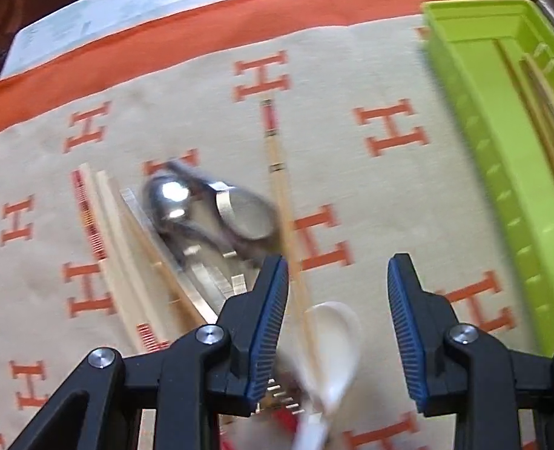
is the camera less than 15 cm away from point (500, 52)
[1] No [2] Yes
-> 1
point (134, 253) vs point (520, 198), which is further away
[1] point (520, 198) [2] point (134, 253)
-> 2
Let me know the depth of point (511, 206).
[1] 20 cm [2] 33 cm
-> 1
Is point (426, 68) farther from the camera than point (246, 379), or is it the other way around?
[1] point (246, 379) [2] point (426, 68)
-> 2
What's the depth to point (471, 190)?
[1] 23 cm [2] 49 cm [3] 11 cm
-> 1
Tell me how far it is between point (134, 253) and point (471, 190).
[1] 13 cm [2] 24 cm [3] 46 cm [4] 86 cm
-> 2
